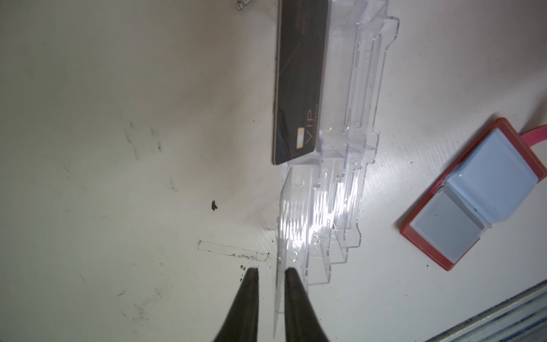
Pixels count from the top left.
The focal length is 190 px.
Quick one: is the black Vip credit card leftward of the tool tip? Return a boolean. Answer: False
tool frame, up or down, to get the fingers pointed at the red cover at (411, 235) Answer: Down.
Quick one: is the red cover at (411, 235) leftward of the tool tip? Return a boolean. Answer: False
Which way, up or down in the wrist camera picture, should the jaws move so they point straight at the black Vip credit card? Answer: Up.
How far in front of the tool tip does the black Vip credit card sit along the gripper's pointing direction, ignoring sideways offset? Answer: About 4.9 centimetres.
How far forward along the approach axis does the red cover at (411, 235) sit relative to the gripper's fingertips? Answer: About 11.5 centimetres.
